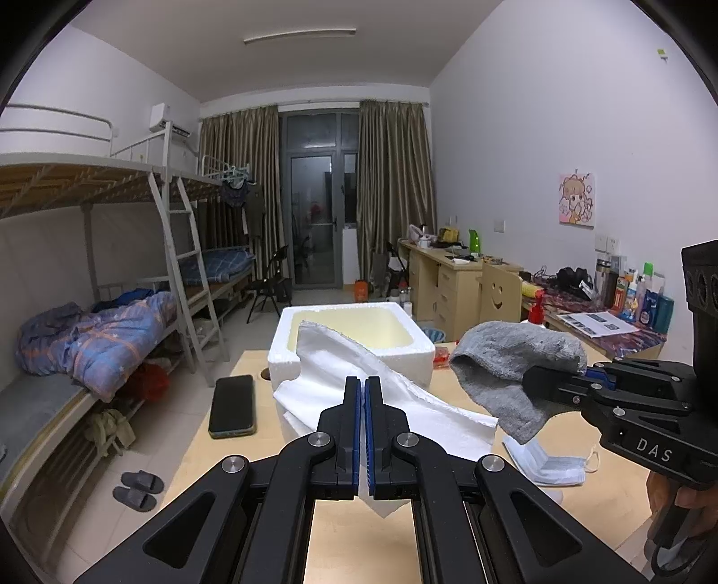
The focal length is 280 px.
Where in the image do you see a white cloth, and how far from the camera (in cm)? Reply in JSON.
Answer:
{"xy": [413, 400], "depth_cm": 13.0}

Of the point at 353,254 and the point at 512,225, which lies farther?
the point at 353,254

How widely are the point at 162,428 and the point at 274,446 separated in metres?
1.418

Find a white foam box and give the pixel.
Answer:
(354, 332)

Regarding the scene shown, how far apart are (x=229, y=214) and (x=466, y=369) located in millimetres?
3964

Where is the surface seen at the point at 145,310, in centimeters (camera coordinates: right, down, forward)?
(-111.5, -1.2, 110.9)

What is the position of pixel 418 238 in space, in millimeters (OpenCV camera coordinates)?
(631, -809, 2924)

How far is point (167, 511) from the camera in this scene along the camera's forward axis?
40 mm

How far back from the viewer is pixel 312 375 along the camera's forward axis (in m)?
0.135

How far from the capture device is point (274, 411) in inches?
16.53

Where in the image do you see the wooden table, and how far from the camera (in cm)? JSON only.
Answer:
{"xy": [350, 530], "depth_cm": 22.7}

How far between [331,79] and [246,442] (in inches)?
165.45

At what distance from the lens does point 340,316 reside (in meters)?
0.422

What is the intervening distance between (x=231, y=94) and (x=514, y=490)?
4.633 meters

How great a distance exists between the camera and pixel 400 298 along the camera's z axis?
2.934 metres

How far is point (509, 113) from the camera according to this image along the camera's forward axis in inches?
59.71

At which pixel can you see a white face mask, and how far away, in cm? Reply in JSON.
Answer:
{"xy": [547, 462], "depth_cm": 24.4}

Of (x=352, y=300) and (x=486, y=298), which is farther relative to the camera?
(x=352, y=300)

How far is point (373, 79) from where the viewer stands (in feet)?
9.283

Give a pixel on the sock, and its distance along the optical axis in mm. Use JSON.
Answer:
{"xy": [516, 364], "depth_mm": 148}

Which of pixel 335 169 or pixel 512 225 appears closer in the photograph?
pixel 512 225

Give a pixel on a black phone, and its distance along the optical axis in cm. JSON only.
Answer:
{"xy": [232, 406], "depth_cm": 40.7}

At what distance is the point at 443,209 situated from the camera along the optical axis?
3279 millimetres
